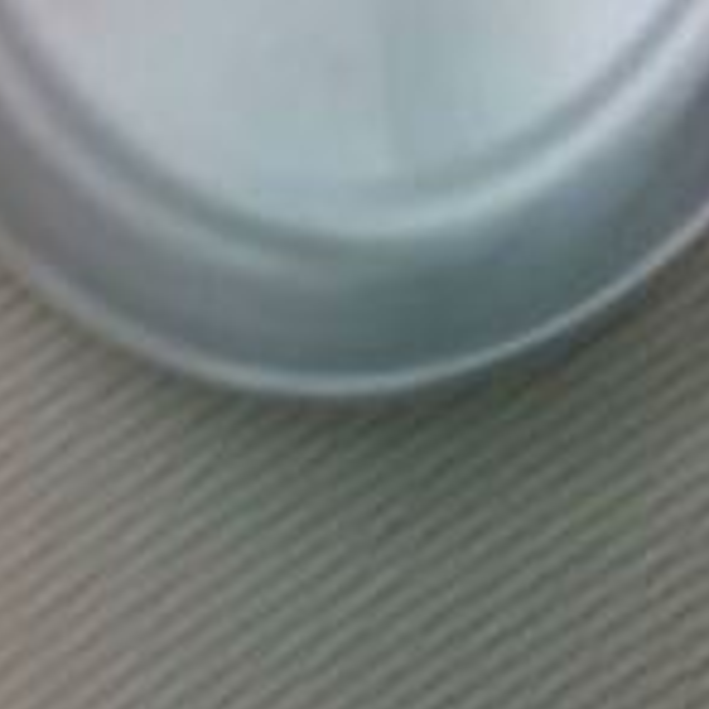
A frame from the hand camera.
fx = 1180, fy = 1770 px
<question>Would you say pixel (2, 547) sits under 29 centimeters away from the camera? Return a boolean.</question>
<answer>True</answer>
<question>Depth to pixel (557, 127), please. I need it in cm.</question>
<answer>16.3 centimeters</answer>
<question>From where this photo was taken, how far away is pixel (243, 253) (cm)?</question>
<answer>16.4 centimeters</answer>
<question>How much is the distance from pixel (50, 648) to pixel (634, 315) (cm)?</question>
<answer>8.7 centimeters</answer>
